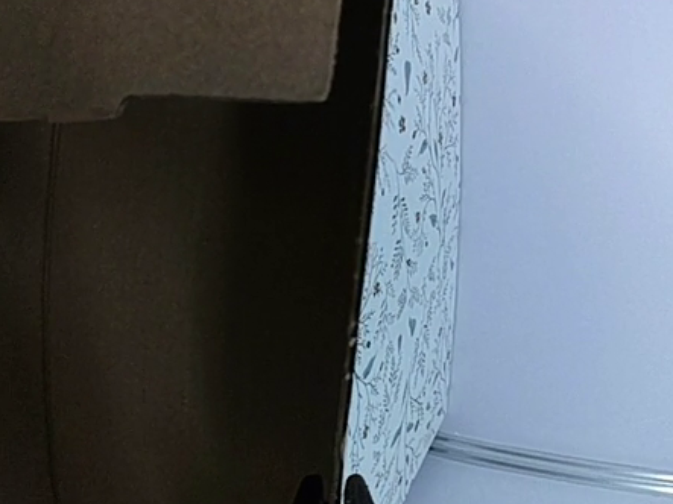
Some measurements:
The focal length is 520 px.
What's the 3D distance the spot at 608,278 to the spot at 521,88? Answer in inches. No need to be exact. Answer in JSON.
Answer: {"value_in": 11}
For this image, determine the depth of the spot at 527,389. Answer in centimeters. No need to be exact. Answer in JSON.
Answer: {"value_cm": 74}
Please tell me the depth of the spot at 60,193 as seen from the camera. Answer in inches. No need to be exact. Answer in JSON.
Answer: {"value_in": 6}
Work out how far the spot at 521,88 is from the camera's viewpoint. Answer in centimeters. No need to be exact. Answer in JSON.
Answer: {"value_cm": 60}
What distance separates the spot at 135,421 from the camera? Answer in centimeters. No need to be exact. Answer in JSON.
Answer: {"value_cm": 15}
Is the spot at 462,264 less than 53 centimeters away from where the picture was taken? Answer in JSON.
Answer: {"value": false}
